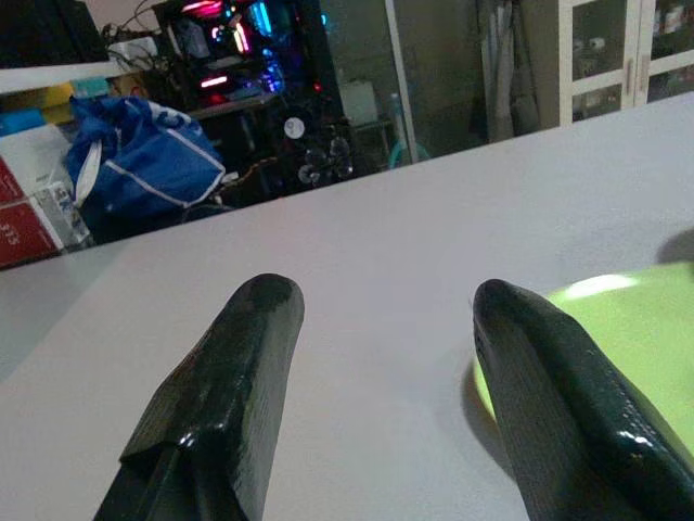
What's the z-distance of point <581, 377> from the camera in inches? 2.5 inches.
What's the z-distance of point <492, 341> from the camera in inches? 3.6 inches.
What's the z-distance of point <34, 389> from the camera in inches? 15.8 inches.
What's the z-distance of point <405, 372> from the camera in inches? 12.3 inches.
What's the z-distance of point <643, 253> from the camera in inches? 14.8 inches.
